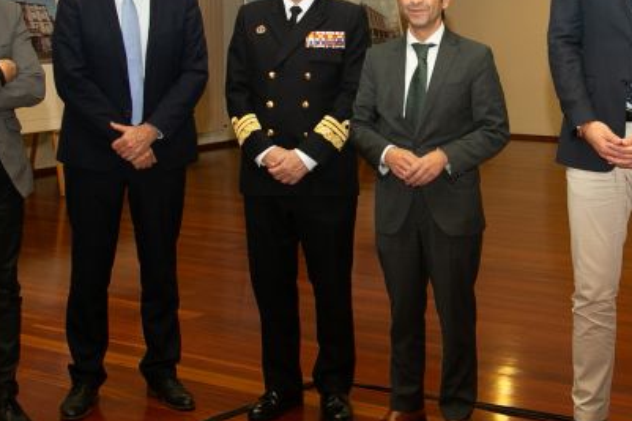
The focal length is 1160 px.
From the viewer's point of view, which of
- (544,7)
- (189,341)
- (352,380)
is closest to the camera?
(352,380)

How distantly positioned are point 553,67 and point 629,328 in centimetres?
226

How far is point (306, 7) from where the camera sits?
3.83m

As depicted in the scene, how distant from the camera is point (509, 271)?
21.0ft

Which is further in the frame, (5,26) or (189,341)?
(189,341)

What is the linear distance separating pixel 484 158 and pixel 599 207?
450 mm

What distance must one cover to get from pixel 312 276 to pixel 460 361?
623 millimetres

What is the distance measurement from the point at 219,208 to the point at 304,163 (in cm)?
497

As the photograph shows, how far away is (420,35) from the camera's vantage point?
359 cm

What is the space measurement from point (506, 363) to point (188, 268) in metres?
2.44

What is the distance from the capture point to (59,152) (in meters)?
4.09

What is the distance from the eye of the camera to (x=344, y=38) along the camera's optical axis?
12.5 ft

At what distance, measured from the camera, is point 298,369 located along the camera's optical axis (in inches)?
162

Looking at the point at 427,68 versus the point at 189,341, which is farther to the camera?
the point at 189,341

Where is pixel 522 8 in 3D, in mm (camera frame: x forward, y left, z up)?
(13714, -2481, 2432)

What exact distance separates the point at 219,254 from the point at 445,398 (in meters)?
3.45

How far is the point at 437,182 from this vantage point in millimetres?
3565

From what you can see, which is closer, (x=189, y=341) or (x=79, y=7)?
(x=79, y=7)

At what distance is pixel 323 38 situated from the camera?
12.4 feet

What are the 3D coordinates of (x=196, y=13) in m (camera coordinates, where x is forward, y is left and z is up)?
(4.12, 0.42, 0.69)

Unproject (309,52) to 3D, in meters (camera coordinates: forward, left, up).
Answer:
(3.80, 0.02, 0.52)

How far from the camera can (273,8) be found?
152 inches

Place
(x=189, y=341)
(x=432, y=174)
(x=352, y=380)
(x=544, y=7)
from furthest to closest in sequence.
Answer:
(x=544, y=7) > (x=189, y=341) > (x=352, y=380) > (x=432, y=174)
